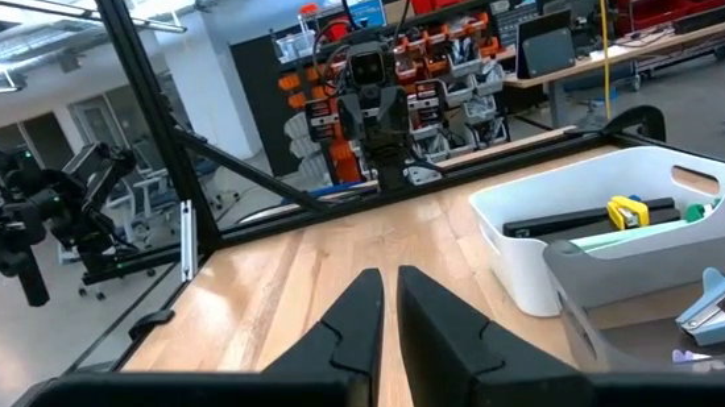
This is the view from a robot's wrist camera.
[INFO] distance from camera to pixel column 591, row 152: 72.1 centimetres.
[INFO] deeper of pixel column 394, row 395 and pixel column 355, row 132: Pixel column 355, row 132.
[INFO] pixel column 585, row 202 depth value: 46.3 centimetres.
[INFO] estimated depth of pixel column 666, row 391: 3.5 centimetres.
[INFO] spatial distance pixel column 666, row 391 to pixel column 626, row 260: 34.2 centimetres.
